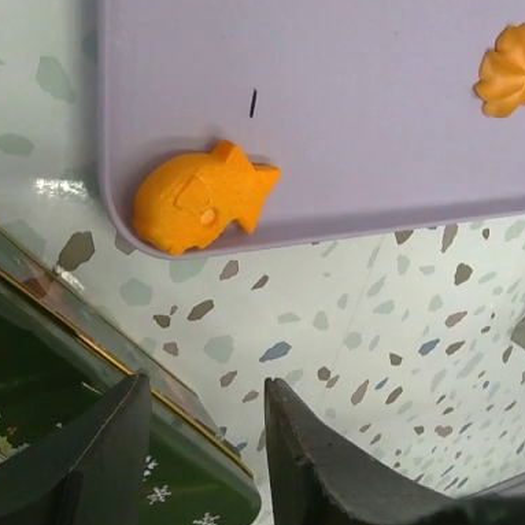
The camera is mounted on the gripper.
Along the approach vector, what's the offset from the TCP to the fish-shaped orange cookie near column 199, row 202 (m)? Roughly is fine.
about 0.07 m

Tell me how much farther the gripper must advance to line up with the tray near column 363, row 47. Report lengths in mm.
about 136 mm

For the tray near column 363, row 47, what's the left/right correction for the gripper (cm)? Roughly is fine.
right by 6 cm

